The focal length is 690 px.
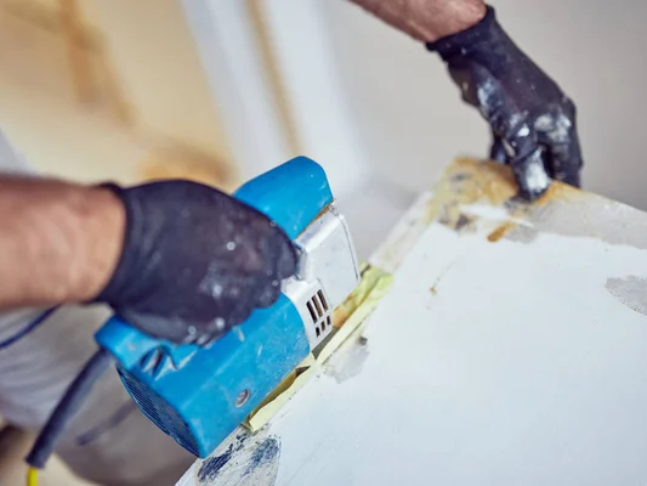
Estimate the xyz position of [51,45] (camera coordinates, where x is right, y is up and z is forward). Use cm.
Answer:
(-81, 59, 207)

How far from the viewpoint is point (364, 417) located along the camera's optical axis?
75 centimetres

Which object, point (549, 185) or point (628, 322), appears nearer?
point (628, 322)

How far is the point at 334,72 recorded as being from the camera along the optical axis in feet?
4.90

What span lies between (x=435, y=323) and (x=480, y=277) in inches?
3.4

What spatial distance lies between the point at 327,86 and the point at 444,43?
0.65 metres

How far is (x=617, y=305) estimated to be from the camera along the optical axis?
770mm

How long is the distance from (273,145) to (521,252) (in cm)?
94

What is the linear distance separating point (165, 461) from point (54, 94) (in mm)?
1422

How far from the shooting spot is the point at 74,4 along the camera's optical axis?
1881 mm

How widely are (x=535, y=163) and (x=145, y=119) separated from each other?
1.47 m

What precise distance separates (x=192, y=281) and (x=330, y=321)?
9.4 inches

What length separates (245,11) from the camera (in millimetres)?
1470

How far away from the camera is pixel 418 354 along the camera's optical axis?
79cm

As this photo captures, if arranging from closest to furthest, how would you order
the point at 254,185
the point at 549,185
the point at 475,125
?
the point at 254,185, the point at 549,185, the point at 475,125

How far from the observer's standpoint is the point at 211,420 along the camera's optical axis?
0.69m

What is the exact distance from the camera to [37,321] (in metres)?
1.02

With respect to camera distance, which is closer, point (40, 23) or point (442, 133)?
point (442, 133)

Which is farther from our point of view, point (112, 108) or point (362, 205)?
point (112, 108)

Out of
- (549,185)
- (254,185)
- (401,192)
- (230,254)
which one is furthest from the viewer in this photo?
(401,192)

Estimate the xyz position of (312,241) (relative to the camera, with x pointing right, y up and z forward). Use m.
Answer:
(-0.01, 0.00, 0.72)

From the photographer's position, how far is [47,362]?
1.06 m

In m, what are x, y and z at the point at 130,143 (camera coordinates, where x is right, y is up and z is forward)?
(-0.60, 0.31, 2.15)
